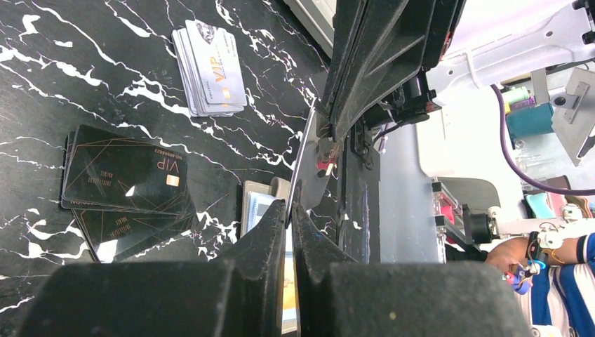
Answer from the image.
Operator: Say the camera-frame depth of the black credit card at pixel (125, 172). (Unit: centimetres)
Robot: Around 22.8 centimetres
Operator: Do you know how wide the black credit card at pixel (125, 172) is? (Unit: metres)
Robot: Around 0.053 metres
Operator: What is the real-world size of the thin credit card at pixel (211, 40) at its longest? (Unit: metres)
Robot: Around 0.085 metres
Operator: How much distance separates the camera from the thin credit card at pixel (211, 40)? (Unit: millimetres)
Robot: Around 317 millimetres
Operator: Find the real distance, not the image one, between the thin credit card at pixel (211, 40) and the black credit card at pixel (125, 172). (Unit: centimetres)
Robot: Around 17.0 centimetres
